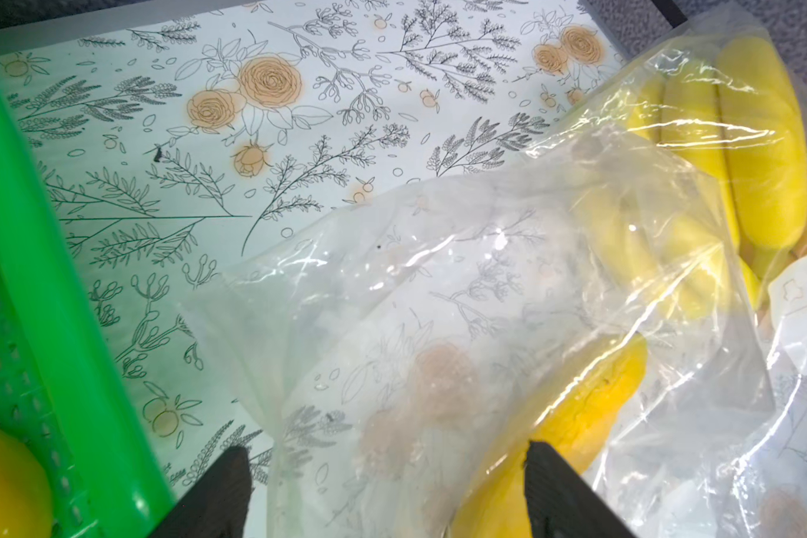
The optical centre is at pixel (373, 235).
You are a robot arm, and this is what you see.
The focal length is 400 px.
### Identify the bagged banana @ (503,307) and give its position relative to the camera as x, y, z in mm, using the axes x forward, y right, z down.
(238, 72, 40)

